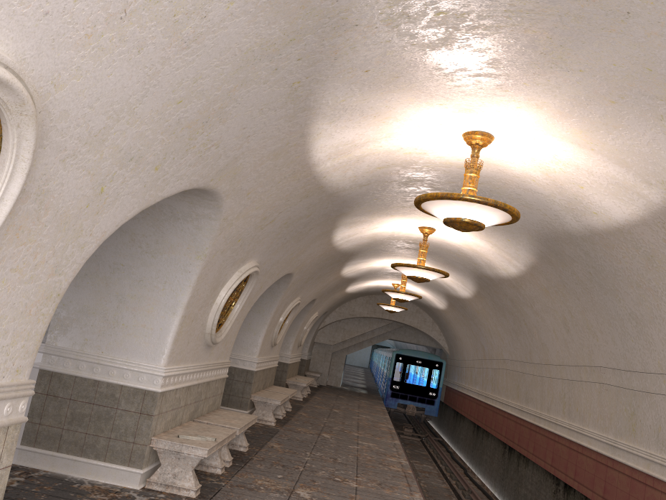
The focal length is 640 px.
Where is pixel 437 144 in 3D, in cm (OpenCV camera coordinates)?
(108, -108, 654)

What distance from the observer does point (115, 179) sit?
12.7ft

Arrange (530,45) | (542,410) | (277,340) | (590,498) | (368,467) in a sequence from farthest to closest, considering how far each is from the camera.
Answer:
(277,340) > (542,410) > (368,467) > (590,498) > (530,45)

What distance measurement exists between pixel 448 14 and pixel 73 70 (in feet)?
7.51

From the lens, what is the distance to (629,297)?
24.5ft

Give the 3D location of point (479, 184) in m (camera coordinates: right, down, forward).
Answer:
(1.78, -0.80, 7.72)

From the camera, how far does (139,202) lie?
435cm

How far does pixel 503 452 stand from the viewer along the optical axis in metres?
14.8

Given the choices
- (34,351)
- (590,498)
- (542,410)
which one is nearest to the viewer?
(34,351)

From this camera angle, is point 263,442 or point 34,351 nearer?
point 34,351

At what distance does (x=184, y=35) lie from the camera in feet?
10.6

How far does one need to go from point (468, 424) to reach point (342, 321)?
25.4 ft

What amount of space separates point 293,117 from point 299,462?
6016 mm

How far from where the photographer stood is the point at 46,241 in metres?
3.57

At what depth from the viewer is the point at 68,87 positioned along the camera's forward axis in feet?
9.63

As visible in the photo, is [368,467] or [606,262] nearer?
[606,262]

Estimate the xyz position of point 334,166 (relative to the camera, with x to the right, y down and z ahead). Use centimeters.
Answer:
(2, -88, 672)

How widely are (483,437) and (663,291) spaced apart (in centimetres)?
1171

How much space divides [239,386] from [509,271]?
18.4 ft

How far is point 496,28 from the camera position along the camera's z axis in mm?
4150

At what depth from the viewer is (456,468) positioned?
710 inches

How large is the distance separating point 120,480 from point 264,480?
1.93 metres

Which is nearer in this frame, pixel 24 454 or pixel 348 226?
pixel 24 454
